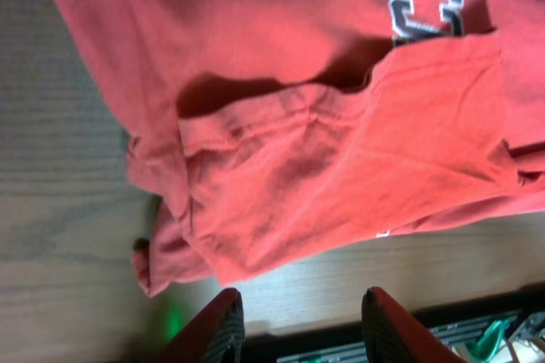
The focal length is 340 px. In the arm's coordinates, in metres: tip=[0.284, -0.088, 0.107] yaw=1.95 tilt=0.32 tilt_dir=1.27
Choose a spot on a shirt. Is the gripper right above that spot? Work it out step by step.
Shirt: pixel (363, 155)
Spot straight below the gripper: (252, 133)
Offset right in the image: about 0.066 m
Offset up in the image: about -0.025 m
Image right, in the arm's axes = (cos(yaw), sin(yaw)) = (cos(1.95), sin(1.95)) = (-0.370, 0.929)
Image up, in the arm's axes = (-sin(yaw), cos(yaw)) = (-0.929, -0.370)
Move = offset right * image right + offset up * image up = 0.066 * (-0.370, 0.929) + (-0.025) * (-0.929, -0.370) = (-0.001, 0.071) m
Target = tip + move = (0.284, -0.088) + (-0.001, 0.071) = (0.283, -0.017) m
Distance to move = sqrt((-0.001)^2 + 0.071^2) = 0.071 m
Lined up (within 0.02 m)? 0.071 >= 0.02, so no
